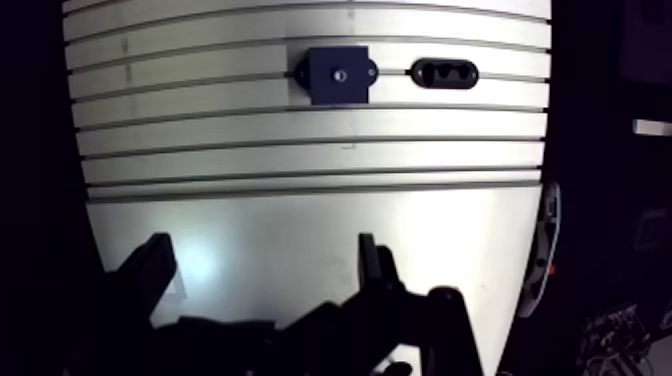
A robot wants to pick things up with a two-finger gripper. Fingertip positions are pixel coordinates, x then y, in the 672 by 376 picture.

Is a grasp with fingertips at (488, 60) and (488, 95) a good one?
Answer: No

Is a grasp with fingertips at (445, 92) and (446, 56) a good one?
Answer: Yes

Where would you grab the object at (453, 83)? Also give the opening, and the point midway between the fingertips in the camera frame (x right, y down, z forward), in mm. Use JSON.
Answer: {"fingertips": [[445, 54], [447, 95]], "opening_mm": 61, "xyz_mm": [168, -180, 524]}

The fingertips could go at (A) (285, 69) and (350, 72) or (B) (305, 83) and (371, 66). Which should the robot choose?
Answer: B

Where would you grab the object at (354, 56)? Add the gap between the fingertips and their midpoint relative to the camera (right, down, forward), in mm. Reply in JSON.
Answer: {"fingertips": [[304, 76], [372, 73]], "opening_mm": 90, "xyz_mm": [9, -163, 487]}

